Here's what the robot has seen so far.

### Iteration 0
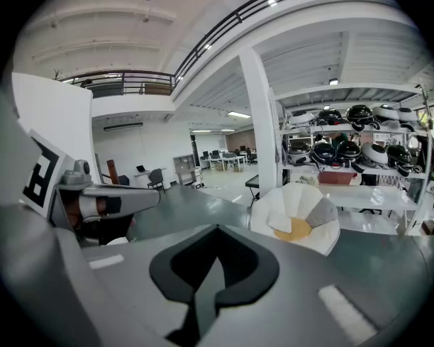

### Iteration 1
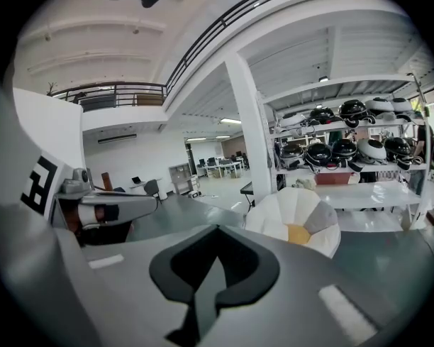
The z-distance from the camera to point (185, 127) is 4.2 m.
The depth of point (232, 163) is 5.4 m.
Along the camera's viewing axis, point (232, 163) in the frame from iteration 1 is 5.4 m out.
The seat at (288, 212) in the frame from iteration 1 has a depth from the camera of 1.0 m.
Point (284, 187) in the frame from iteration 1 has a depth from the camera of 1.6 m.
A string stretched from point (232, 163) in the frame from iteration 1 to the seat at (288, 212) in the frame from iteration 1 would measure 4.5 m.
